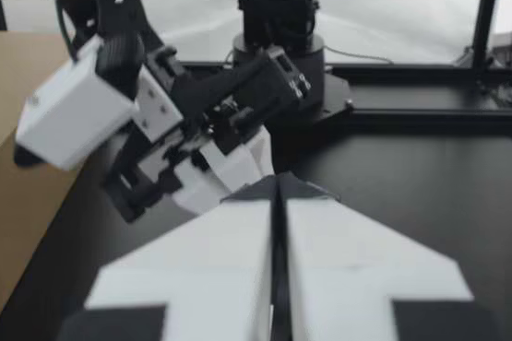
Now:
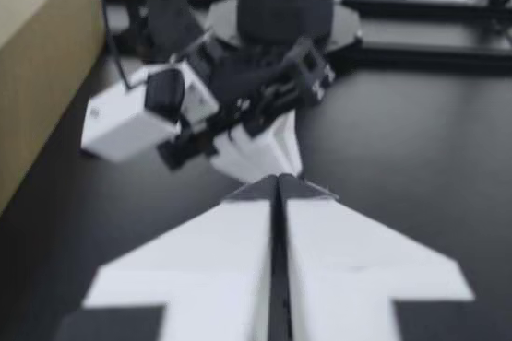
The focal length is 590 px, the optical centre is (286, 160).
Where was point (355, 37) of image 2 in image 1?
[346, 104]
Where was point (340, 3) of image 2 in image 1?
[330, 72]
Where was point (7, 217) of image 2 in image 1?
[16, 297]
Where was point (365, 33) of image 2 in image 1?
[356, 100]
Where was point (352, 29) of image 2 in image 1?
[343, 97]
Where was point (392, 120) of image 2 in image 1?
[386, 183]
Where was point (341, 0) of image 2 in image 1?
[331, 69]
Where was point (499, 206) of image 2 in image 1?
[494, 263]
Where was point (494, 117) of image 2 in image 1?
[484, 175]
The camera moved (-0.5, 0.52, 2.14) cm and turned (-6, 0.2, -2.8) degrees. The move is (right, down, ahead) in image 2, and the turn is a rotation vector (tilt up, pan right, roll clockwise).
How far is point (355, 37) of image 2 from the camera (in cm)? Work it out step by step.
In image 1: (346, 104)
Lens distortion: small
With the camera's turn undone = (346, 104) rotated by (6, -0.2, 2.8) degrees = (349, 44)
Shift in y = 44 − 37 = 7 px, too small to triangulate
Depth by eye ≈ 74.1 cm
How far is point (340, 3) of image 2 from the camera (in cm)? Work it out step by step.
In image 1: (330, 72)
Lens distortion: small
With the camera's turn undone = (330, 72) rotated by (6, -0.2, 2.8) degrees = (335, 10)
Shift in y = 10 − 3 = 7 px, too small to triangulate
Depth by eye ≈ 87.0 cm
